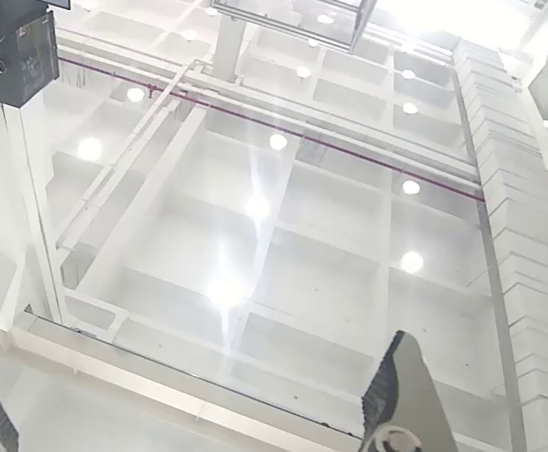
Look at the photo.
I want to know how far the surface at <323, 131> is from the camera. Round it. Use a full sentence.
Seen from the camera, the surface at <323, 131> lies at a depth of 512 centimeters.
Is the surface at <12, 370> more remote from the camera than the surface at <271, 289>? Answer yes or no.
no
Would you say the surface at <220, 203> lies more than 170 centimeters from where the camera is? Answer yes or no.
yes
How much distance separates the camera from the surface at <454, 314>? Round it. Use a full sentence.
The surface at <454, 314> is at a depth of 401 centimeters.
